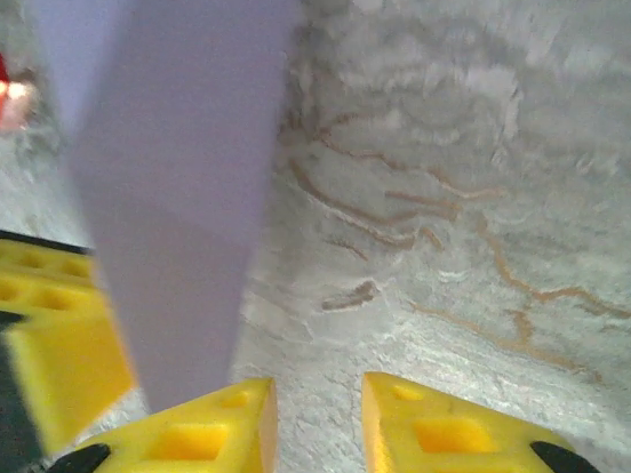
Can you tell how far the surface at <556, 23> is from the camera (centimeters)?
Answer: About 9.3 centimeters.
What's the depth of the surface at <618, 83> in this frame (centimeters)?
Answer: 8.7 centimeters.
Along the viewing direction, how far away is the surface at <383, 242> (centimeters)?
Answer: That's 13.1 centimeters.
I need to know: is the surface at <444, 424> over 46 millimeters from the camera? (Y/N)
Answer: Y
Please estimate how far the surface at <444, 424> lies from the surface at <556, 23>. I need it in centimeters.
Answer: I get 8.4 centimeters.
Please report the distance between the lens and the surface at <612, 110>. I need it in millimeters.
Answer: Depth: 89 millimeters.
